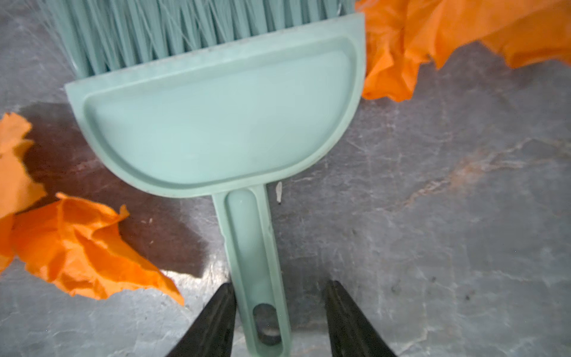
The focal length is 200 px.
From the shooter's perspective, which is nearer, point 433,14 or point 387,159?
point 433,14

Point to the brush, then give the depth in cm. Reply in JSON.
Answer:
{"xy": [216, 123], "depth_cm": 8.4}

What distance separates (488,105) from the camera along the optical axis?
0.285ft

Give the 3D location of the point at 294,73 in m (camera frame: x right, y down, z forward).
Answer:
(0.006, -0.039, 0.080)

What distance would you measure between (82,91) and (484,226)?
0.595ft

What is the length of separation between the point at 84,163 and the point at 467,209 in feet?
0.586

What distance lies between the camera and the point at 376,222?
93 millimetres

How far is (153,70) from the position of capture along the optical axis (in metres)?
0.078

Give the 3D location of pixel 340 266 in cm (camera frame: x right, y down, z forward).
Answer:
(2.9, 4.0, 9.5)

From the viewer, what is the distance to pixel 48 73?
3.53 inches

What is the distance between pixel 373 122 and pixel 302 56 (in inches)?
1.60

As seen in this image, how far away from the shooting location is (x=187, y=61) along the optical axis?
78 mm

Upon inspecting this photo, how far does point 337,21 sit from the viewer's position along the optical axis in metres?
0.075

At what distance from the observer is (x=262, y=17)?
0.256ft

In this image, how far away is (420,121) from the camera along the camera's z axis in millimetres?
88

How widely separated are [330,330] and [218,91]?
106 mm

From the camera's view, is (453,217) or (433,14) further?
(453,217)
